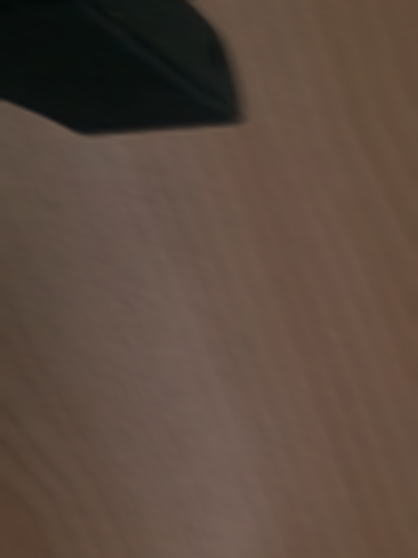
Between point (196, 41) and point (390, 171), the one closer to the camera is point (196, 41).
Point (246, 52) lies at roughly 16.2 centimeters from the camera.
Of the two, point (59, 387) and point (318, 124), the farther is point (318, 124).
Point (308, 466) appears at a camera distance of 17.0 centimeters.
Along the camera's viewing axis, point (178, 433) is 15.5 centimeters out.
